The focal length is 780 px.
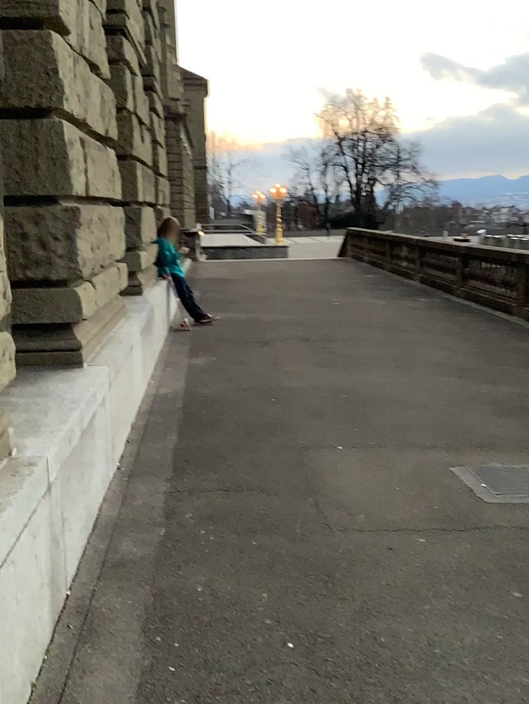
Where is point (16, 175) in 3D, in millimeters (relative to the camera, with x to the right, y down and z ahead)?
(-1439, -1029, 4544)

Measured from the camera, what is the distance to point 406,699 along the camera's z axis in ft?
9.20

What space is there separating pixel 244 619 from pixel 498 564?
4.35 ft

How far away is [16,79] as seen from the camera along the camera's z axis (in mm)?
4460

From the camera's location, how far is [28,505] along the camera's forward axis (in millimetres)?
2747

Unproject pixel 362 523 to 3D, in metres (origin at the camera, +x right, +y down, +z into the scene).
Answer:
(0.53, 0.94, 4.30)

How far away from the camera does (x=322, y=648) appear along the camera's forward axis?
312 centimetres

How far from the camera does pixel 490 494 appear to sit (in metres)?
4.73

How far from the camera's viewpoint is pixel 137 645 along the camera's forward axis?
10.3 feet

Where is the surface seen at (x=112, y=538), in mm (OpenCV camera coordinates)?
(-774, 950, 4069)

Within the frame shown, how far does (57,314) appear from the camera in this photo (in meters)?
4.76

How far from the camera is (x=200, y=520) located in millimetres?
4315

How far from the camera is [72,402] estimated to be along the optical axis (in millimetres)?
4159
